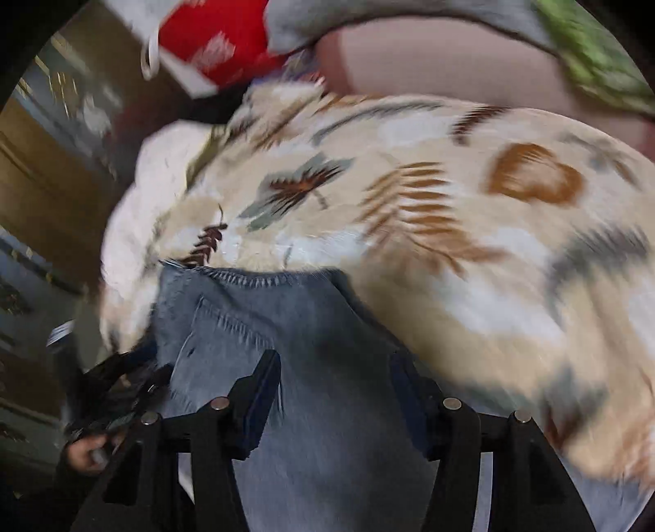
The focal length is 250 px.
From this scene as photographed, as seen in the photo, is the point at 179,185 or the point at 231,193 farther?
the point at 179,185

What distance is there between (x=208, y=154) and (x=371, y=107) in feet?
1.183

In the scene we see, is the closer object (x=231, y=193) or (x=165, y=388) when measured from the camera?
(x=165, y=388)

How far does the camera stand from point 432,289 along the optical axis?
0.687ft

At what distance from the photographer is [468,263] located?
0.206 meters

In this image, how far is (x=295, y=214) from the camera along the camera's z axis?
312 mm

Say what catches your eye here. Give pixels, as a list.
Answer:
- jeans [319,327]

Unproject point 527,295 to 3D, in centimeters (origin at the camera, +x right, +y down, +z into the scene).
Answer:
(16.3, 0.7, 16.4)

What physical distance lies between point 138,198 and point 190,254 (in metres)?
0.335

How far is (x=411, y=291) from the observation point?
0.712ft

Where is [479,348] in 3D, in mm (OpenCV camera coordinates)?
(117, 49, 172)

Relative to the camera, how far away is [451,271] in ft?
0.687

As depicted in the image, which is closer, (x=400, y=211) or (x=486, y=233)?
(x=486, y=233)

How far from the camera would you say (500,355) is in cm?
16.0

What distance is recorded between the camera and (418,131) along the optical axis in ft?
1.009

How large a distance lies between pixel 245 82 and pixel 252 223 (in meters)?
0.515

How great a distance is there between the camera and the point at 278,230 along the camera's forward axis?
0.311 metres

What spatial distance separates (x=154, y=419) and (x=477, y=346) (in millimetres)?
209
